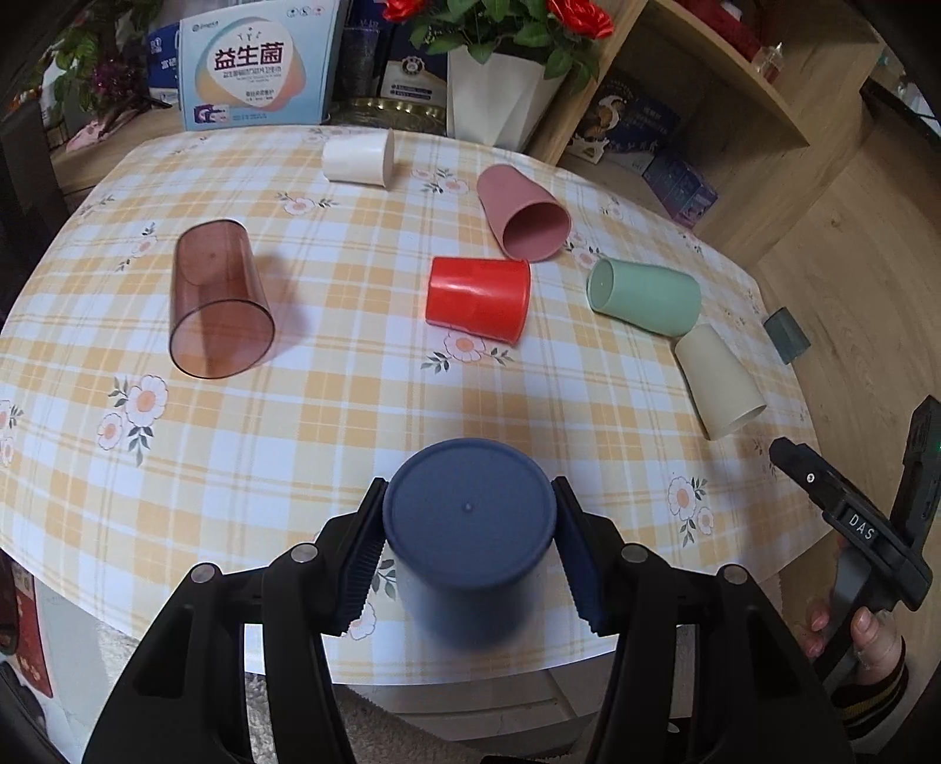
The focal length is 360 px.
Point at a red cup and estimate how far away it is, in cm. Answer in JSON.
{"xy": [481, 298], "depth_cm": 23.7}
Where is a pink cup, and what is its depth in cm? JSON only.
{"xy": [530, 226], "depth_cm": 35.4}
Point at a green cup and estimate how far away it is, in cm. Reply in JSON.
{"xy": [654, 298], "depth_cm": 30.7}
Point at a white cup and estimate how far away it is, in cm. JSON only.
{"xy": [364, 157], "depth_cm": 29.5}
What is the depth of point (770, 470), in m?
0.34
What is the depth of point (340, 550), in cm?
7.8
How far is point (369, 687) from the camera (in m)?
0.15
